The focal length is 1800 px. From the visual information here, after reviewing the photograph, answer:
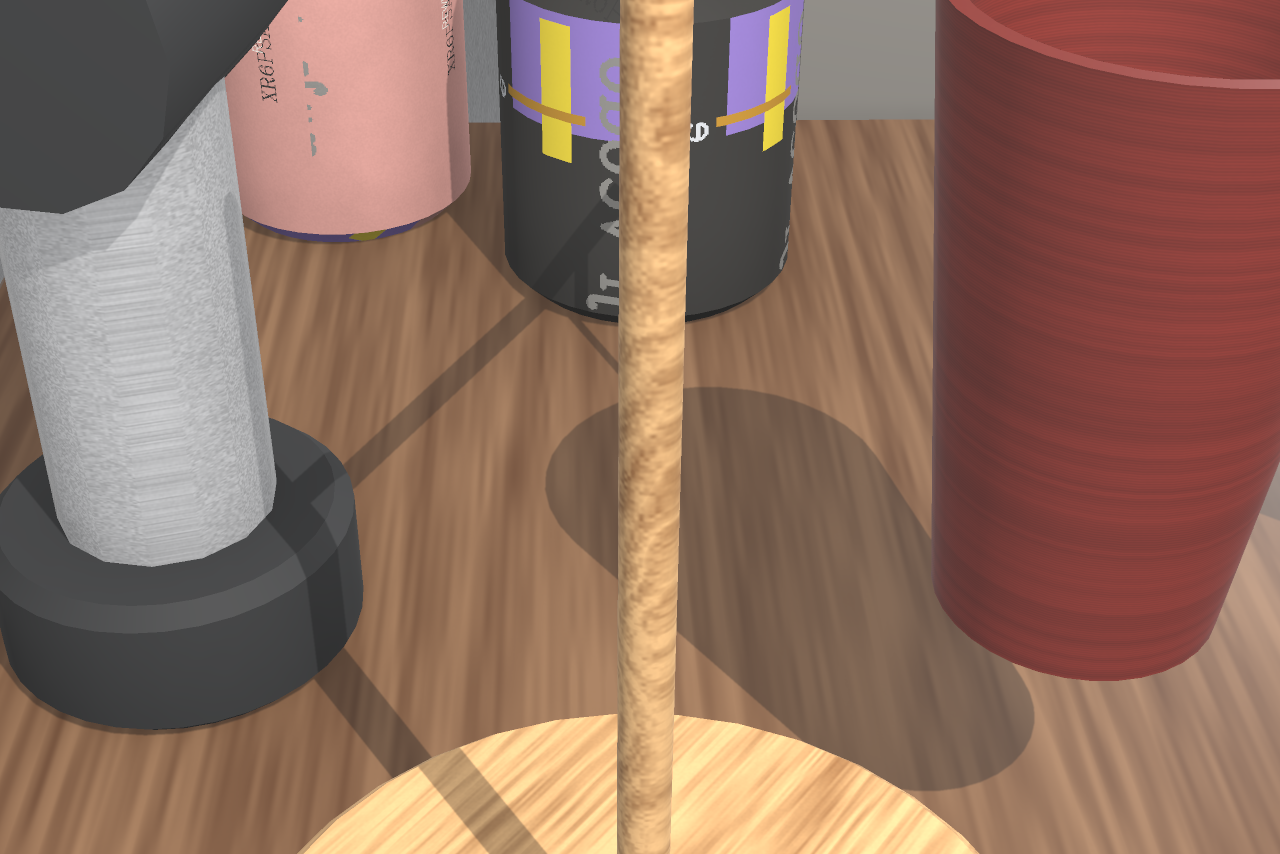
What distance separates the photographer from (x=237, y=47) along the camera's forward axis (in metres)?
0.338

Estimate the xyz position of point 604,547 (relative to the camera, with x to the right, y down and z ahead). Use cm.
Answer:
(-0.9, 3.0, 44.5)

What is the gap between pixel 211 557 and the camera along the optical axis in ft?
1.260

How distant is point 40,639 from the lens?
1.241 feet

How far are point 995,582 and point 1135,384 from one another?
0.051 m

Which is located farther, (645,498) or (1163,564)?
(1163,564)

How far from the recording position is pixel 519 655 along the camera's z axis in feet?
1.350

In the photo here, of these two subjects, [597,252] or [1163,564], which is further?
[597,252]

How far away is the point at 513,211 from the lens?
1.745 feet

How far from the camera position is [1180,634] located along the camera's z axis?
0.307m

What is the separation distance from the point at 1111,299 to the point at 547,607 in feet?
0.648

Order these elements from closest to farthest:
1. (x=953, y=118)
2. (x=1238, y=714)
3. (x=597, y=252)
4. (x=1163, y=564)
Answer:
(x=953, y=118), (x=1163, y=564), (x=1238, y=714), (x=597, y=252)

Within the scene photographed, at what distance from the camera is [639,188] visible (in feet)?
0.726

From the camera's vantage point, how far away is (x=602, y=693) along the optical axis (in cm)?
40.1

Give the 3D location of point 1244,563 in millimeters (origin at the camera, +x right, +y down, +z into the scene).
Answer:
(148, 34, 442)

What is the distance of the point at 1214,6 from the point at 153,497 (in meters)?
0.225

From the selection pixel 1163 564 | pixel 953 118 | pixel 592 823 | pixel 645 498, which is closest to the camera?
pixel 645 498

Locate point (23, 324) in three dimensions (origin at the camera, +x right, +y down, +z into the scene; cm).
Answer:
(-12.2, -2.0, 35.6)

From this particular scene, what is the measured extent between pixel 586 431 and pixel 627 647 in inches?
8.81

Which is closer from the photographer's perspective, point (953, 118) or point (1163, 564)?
point (953, 118)

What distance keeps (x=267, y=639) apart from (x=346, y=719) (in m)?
0.026

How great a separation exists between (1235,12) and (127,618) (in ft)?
0.793

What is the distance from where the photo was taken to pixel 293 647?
39.0cm
